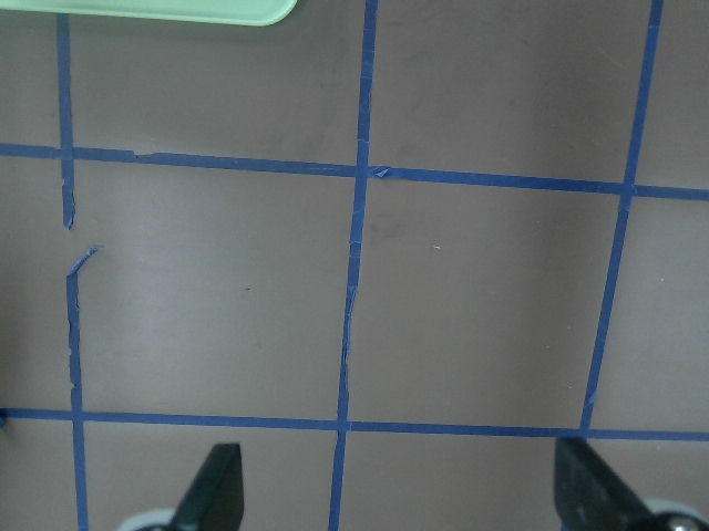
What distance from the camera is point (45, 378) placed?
1.510ft

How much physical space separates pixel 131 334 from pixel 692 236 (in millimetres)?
512

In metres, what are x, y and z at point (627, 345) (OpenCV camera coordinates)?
(0.256, 0.074, 0.483)

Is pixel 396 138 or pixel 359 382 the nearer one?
pixel 396 138

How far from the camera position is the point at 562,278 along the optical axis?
465 millimetres

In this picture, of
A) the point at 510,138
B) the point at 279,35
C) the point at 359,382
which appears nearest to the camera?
the point at 279,35

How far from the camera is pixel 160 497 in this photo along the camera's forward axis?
0.491m

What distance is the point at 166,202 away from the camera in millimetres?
433

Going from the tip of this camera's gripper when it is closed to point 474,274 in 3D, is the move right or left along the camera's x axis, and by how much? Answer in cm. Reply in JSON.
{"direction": "right", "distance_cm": 9.4}

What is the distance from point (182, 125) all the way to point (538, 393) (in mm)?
400

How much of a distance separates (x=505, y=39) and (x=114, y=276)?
384 mm

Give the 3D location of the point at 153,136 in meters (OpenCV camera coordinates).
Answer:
(-0.166, -0.107, 0.421)

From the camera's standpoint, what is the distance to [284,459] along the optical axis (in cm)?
48.9

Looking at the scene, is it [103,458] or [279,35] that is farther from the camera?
[103,458]

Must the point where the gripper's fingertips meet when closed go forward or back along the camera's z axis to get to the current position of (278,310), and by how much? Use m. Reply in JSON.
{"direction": "forward", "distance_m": 0.297}

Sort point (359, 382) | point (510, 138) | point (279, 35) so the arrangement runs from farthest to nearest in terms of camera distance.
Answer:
point (359, 382), point (510, 138), point (279, 35)

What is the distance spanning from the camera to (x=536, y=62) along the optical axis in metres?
0.424

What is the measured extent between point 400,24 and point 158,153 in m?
0.223

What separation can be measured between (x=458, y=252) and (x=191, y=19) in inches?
11.25

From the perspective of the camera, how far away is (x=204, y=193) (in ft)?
1.419

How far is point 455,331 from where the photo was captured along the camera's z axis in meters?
0.471

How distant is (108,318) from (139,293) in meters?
0.036

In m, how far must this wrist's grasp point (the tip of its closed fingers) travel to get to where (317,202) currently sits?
0.304

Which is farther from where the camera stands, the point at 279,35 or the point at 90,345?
the point at 90,345

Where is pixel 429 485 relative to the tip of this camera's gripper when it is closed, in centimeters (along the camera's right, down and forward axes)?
(6.0, 15.6, 34.3)

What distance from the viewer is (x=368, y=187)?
439 millimetres

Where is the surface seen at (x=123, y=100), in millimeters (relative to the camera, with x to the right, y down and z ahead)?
(-187, -135, 414)
